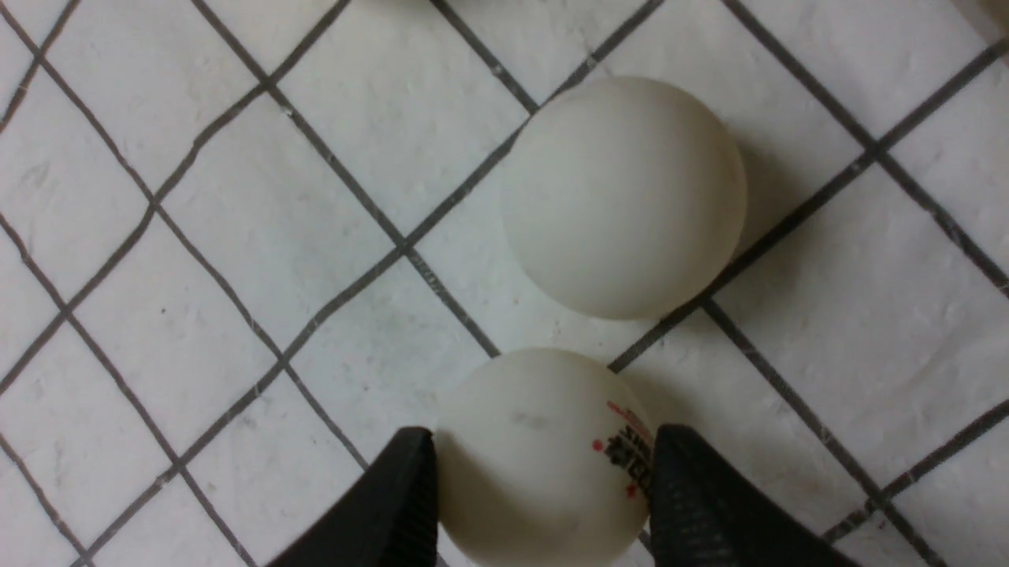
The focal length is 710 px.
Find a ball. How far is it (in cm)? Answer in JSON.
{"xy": [625, 190], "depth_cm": 10.4}
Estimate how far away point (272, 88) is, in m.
0.162
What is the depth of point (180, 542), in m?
0.173
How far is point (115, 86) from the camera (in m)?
0.175
